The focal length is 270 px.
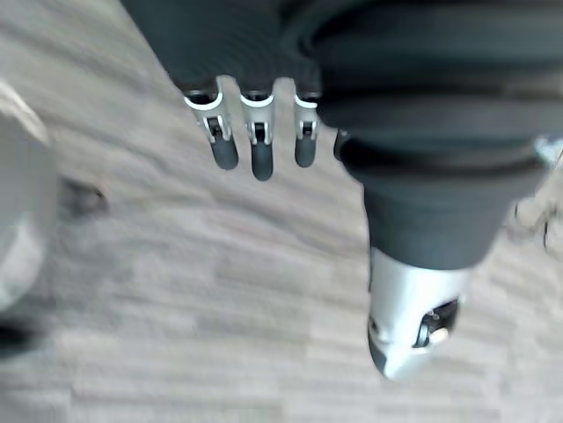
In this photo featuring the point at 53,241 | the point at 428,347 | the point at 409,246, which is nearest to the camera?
the point at 409,246

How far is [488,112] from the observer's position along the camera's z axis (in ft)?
0.149

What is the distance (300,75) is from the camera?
0.064 metres

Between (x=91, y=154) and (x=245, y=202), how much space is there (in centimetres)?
29.9

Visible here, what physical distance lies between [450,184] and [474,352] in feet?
4.386

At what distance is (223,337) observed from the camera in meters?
0.610

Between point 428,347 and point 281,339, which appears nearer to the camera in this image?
point 428,347

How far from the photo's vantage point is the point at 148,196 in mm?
524

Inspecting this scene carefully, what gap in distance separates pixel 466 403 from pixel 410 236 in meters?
1.392

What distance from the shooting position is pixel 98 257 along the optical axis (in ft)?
1.629

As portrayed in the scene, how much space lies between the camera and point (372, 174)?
0.064 meters

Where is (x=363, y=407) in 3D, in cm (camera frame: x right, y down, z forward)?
(22.6, 57.6, 81.0)

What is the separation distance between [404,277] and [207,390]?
0.671 meters

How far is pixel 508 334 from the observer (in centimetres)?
117.6

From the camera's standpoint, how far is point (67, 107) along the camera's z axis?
0.461 meters

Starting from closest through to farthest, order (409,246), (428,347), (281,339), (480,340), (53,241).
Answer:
(409,246)
(428,347)
(53,241)
(281,339)
(480,340)

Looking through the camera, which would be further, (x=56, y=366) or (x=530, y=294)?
(x=530, y=294)

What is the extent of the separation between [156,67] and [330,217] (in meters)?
0.509

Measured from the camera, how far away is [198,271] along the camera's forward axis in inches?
22.64

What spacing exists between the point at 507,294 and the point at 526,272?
0.183 m

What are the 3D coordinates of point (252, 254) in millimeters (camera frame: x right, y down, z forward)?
(-86, 85, 627)

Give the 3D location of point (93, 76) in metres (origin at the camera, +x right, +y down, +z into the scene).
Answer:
(-0.349, -0.252, 0.475)

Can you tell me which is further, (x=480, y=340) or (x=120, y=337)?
(x=480, y=340)
